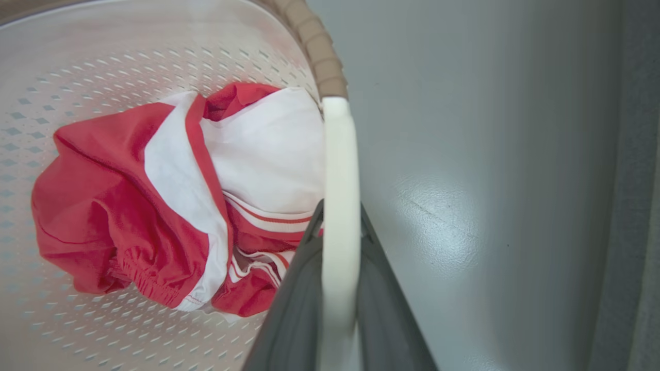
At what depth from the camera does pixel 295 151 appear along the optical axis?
18.6cm

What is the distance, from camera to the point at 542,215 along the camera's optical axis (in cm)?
20.1

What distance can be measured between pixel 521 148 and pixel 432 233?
0.099 meters

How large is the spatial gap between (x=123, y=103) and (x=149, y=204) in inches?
3.63

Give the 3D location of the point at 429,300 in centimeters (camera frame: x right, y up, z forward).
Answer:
(8.6, -10.1, 22.0)

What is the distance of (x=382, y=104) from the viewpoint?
21.9 centimetres

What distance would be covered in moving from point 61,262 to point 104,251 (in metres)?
0.028

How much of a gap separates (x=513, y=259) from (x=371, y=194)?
0.128 meters

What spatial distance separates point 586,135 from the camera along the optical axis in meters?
0.189

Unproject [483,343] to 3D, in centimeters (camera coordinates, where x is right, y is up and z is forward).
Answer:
(13.3, -13.8, 21.4)

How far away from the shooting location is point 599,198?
17.9cm

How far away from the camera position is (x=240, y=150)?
0.185m

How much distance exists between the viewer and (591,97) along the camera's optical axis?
189 mm

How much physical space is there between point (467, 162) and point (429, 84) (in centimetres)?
7.2

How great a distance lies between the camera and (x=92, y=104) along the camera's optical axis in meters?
0.204

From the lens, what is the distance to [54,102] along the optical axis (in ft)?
0.621

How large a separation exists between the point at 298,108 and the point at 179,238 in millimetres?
140

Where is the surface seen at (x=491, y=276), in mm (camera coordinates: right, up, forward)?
(135, -78, 210)
